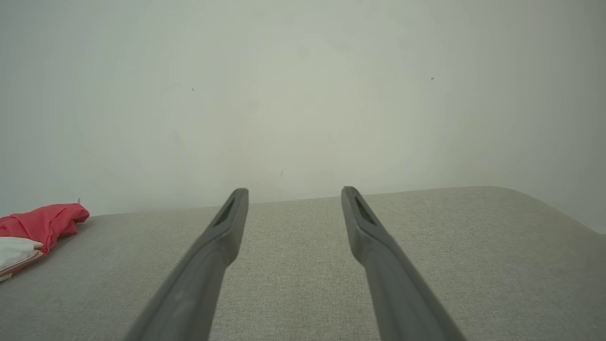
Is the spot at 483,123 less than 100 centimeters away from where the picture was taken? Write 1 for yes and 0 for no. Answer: 1
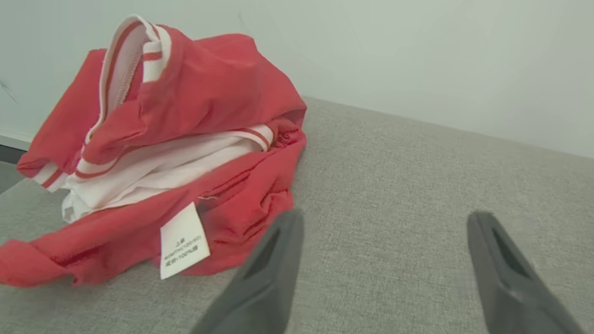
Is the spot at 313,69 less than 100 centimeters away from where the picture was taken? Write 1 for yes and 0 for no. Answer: 1
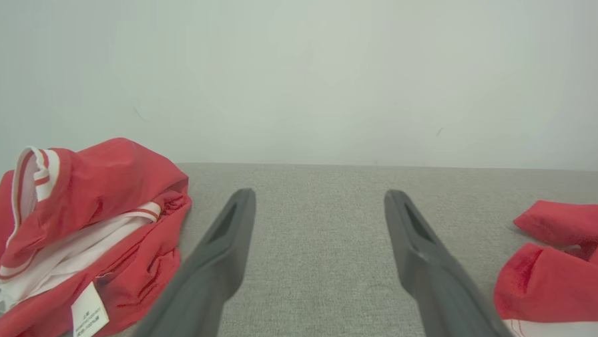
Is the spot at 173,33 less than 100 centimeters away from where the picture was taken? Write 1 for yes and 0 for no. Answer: 1
